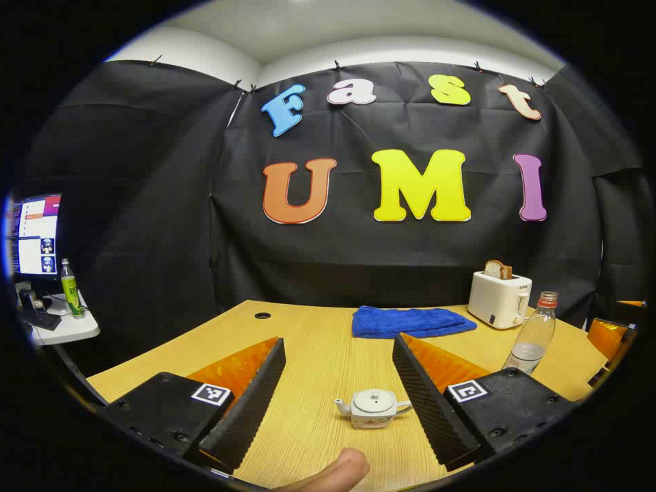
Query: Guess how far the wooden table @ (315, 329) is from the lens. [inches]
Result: 21 in or so.
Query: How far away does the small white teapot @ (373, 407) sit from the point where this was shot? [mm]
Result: That's 179 mm.
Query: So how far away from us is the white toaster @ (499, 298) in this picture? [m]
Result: The white toaster @ (499, 298) sits about 0.41 m away.
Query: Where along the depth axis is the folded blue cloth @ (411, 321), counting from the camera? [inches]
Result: Roughly 20 in.
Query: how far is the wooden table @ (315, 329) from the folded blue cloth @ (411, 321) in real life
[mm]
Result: Estimated: 252 mm.
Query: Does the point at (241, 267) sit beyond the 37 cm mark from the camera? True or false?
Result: true
